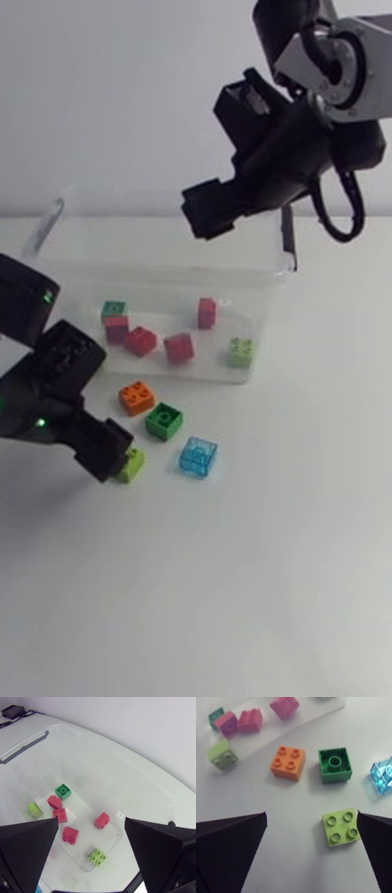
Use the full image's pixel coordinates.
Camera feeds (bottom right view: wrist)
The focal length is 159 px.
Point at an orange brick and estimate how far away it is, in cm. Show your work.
Pixel: (288, 763)
Edge pixels: (272, 758), (303, 766)
Size in the image = sqrt((303 - 272)^2 + (766 - 758)^2) = 32 px
Physical size: about 3.4 cm
Depth = focal length * physical size / size in the image = 159 * 3.4 / 32 = 16.9 cm
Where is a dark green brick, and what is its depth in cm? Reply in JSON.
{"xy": [335, 765], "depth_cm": 17.7}
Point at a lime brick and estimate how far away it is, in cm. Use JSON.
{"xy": [340, 827], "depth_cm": 13.4}
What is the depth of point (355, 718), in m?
0.223
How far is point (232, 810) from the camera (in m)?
0.172
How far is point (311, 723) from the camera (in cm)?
22.3
